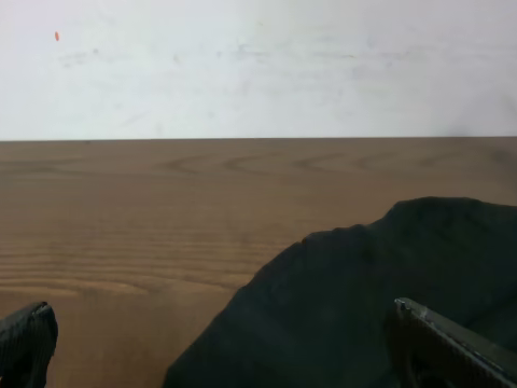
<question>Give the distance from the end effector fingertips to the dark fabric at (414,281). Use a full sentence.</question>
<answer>The gap from the gripper tips to the dark fabric at (414,281) is around 11.8 inches.</answer>
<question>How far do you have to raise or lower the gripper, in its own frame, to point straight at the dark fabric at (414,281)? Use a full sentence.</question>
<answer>The gripper's vertical error to the dark fabric at (414,281), expressed in its own frame, is 5.8 inches down.</answer>
